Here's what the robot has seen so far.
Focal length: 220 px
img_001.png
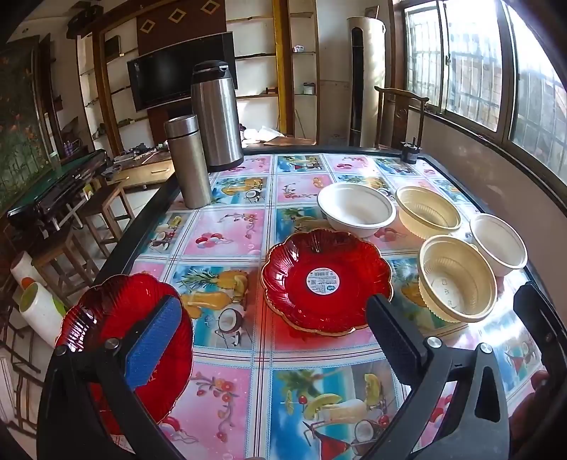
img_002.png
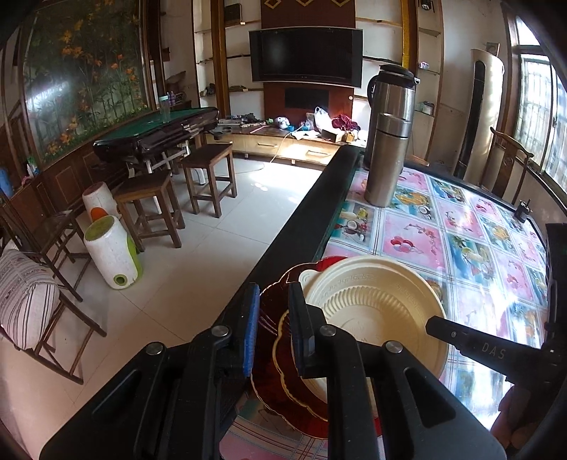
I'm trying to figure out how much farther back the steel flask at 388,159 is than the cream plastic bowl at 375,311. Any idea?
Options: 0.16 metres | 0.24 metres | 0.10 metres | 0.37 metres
0.16 metres

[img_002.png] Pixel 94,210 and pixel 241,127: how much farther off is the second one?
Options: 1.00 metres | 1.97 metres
1.00 metres

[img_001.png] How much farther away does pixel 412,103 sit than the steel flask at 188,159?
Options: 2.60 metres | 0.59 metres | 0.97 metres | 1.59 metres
0.97 metres

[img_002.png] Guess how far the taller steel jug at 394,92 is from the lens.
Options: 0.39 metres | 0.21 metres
0.39 metres

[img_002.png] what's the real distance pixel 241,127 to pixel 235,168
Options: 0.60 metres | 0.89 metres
0.60 metres

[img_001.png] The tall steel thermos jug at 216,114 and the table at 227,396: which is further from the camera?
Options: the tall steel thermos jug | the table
the tall steel thermos jug

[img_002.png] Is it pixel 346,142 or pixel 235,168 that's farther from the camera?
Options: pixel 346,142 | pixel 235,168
pixel 235,168

